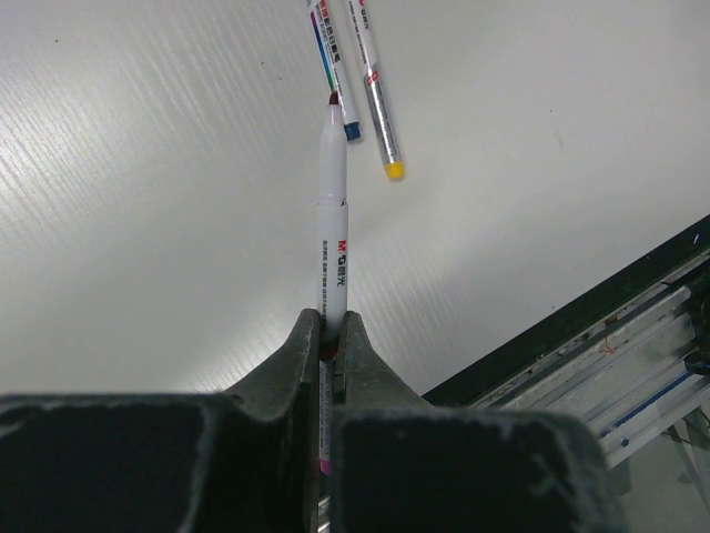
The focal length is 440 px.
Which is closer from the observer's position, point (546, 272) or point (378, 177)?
point (378, 177)

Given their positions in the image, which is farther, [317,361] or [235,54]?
[235,54]

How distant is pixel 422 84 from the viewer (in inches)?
9.29

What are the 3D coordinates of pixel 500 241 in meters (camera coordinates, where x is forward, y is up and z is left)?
(0.260, 0.017, -0.088)

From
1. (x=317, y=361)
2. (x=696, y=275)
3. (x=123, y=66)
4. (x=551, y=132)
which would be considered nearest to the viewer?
(x=317, y=361)

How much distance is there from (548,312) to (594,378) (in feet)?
0.199

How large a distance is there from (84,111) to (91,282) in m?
0.080

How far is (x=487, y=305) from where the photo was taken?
0.263 metres

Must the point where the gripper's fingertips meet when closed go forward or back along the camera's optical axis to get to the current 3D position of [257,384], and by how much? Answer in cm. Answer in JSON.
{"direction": "back", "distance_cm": 6.4}

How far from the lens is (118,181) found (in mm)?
205

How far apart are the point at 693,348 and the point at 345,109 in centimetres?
29.8

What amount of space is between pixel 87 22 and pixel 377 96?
0.453 feet

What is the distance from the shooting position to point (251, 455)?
0.045m

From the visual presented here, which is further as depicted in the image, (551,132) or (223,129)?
(551,132)

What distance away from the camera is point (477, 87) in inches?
9.60

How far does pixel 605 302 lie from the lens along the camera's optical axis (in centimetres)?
29.1

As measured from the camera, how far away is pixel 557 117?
0.259 metres

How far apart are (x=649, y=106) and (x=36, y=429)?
1.123 ft

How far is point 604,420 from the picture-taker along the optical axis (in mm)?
294

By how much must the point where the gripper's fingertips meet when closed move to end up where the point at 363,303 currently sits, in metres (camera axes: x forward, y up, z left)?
(0.094, 0.000, -0.004)

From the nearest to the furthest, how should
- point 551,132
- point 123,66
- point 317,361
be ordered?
point 317,361, point 123,66, point 551,132

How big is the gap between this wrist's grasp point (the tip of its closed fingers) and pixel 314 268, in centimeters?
9.0

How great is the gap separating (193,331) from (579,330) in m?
0.246

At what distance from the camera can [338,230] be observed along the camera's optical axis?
0.133 metres

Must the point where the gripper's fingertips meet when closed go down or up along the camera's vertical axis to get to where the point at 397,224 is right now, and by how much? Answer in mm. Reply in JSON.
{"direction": "up", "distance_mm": 44}

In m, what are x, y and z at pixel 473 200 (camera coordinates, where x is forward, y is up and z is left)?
(0.252, 0.040, -0.069)

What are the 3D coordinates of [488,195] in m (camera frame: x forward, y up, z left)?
(0.254, 0.043, -0.079)
